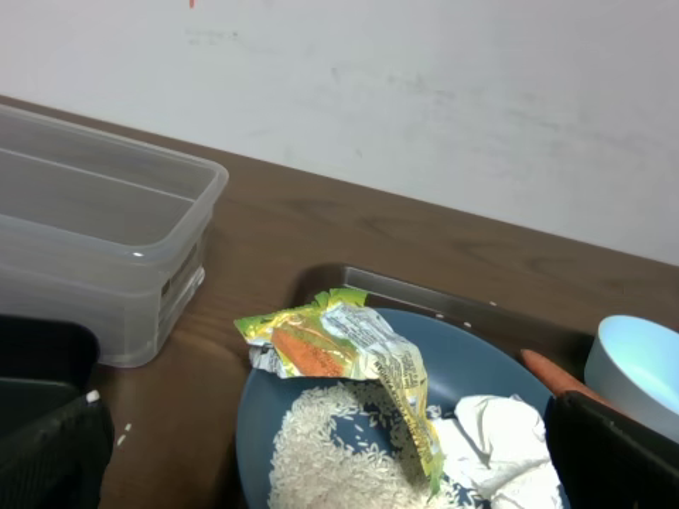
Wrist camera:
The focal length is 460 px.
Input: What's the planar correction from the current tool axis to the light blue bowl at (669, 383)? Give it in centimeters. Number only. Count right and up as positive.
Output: [28.4, -19.4]
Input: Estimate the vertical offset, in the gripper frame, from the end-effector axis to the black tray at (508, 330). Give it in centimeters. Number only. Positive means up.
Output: -17.4
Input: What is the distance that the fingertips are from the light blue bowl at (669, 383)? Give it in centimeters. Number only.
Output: 41.2
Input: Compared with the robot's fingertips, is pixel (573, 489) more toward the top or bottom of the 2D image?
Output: bottom
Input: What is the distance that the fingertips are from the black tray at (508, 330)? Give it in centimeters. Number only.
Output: 36.5
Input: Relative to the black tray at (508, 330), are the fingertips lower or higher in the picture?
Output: lower
